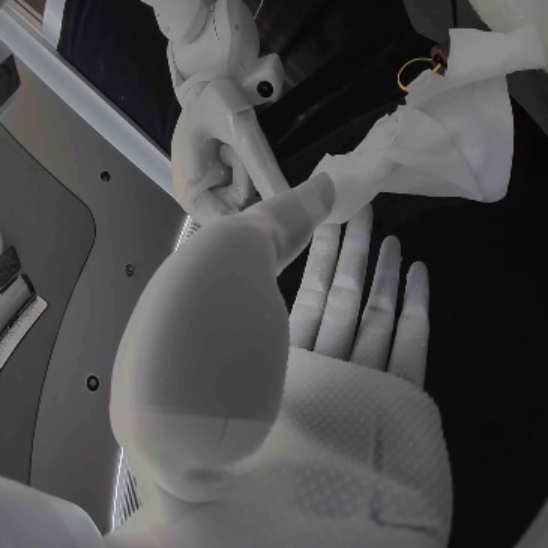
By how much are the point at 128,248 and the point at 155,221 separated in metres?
0.249

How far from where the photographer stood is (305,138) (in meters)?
0.979

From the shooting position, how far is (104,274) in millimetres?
991

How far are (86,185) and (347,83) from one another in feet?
5.335

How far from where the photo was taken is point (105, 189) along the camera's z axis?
1.000 meters

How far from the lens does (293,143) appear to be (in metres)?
1.038

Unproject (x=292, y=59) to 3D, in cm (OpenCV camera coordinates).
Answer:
(10.1, -87.0, 79.7)

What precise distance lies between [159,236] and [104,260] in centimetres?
40.9

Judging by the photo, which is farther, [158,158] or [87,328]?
[158,158]

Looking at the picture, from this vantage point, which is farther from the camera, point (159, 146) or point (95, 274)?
point (159, 146)

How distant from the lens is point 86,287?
2.955 feet

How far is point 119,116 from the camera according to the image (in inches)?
40.71

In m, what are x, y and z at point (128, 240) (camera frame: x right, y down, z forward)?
(-0.953, -0.157, 1.114)

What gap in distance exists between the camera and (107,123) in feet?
3.205

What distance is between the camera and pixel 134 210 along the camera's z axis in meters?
1.146

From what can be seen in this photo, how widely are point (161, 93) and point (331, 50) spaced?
3.350 feet

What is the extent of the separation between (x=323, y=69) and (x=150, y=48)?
0.977 metres

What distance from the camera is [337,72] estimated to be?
0.793m

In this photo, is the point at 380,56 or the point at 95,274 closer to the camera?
the point at 380,56

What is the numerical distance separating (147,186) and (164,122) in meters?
0.386

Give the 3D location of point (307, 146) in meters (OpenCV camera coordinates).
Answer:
(0.177, -0.531, 0.966)
